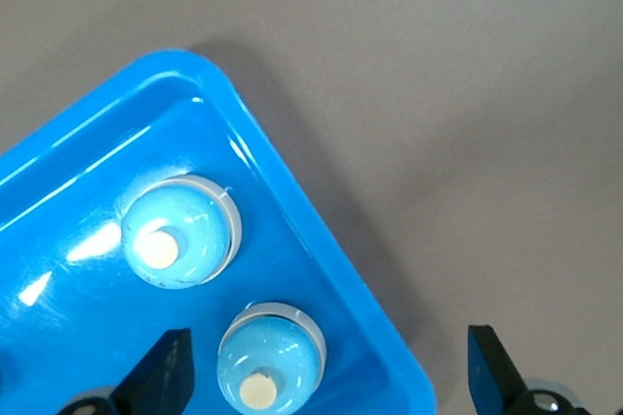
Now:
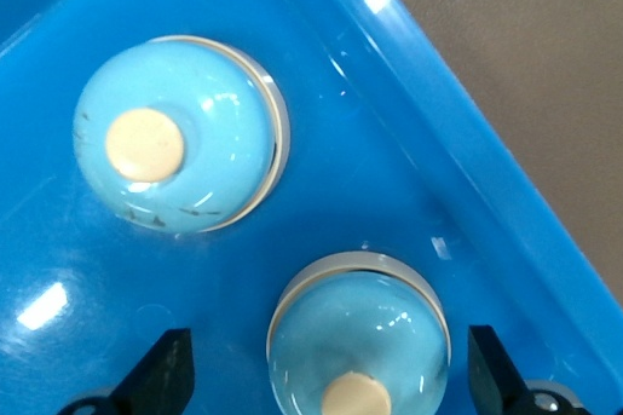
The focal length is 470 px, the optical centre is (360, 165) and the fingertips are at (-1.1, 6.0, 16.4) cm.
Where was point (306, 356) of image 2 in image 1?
[237, 362]
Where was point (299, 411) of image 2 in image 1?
[230, 392]
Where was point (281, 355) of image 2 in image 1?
[224, 360]
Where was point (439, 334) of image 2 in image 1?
[314, 356]
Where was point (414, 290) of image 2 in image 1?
[304, 330]
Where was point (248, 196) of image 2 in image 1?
[212, 271]
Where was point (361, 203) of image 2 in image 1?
[280, 275]
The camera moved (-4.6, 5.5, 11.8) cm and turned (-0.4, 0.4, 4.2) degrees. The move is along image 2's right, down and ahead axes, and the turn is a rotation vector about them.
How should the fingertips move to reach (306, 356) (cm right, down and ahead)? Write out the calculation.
In image 1: (237, 362)
Lens distortion: small
With the camera's turn undone = (237, 362) rotated by (0.4, -0.4, -4.2) degrees = (248, 367)
Parallax in x = 248 − 306 = -58 px
Pixels from centre = 248 − 360 = -112 px
Depth = (focal length × move right − pixels from centre × move ahead) / parallax = (470 × (-4.6) − (-112) × 11.8) / (-58) = (-2162 − (-1321.6)) / (-58) = -840.4 / (-58) = 14.5 cm
Right of the camera = (x − centre x) × depth / focal length = (306 − 360) × 14.5 / 470 = -1.7 cm
Down from the camera = (y − centre y) × depth / focal length = (356 − 165) × 14.5 / 470 = 5.9 cm
Offset = (right, down, depth) − fingertips = (-1.7, 5.9, 14.5) − (-1.1, 6.0, 16.4) = (-0.6, -0.1, -1.9) cm
Is that point where the fingertips would close? yes
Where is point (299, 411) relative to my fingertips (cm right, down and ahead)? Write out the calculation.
In image 1: (230, 392)
Lens distortion: small
With the camera's turn undone = (230, 392) rotated by (0.4, -0.4, -4.2) degrees = (244, 397)
Parallax in x = 244 − 299 = -55 px
Pixels from centre = 244 − 360 = -116 px
Depth = (focal length × move right − pixels from centre × move ahead) / parallax = (470 × (-4.6) − (-116) × 11.8) / (-55) = (-2162 − (-1368.8)) / (-55) = -793.2 / (-55) = 14.4 cm
Right of the camera = (x − centre x) × depth / focal length = (299 − 360) × 14.4 / 470 = -1.9 cm
Down from the camera = (y − centre y) × depth / focal length = (411 − 165) × 14.4 / 470 = 7.5 cm
Offset = (right, down, depth) − fingertips = (-1.9, 7.5, 14.4) − (-1.1, 6.0, 16.4) = (-0.8, 1.5, -2.0) cm
Is that point where the fingertips would close? maybe
